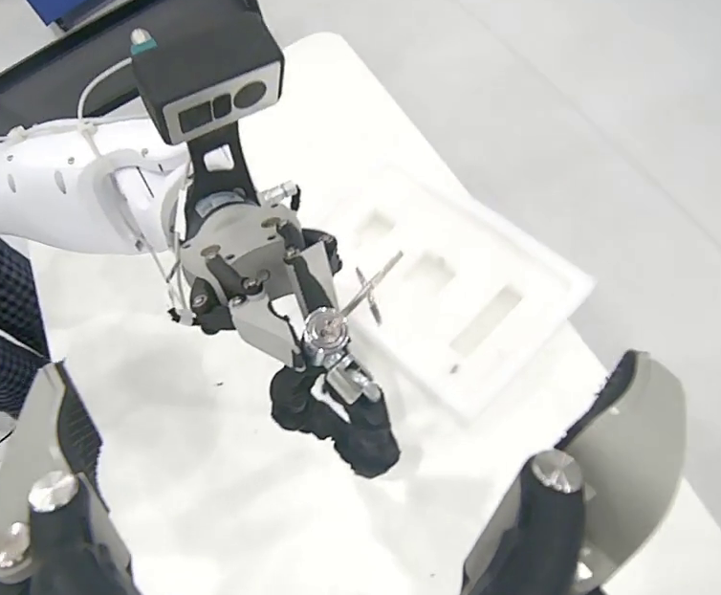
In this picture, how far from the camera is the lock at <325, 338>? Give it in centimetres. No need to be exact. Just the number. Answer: 19
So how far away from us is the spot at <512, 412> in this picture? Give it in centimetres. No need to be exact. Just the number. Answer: 49
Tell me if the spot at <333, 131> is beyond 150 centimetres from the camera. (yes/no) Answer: No
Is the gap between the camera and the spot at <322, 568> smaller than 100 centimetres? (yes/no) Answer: Yes
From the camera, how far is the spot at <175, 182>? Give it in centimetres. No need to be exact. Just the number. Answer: 32
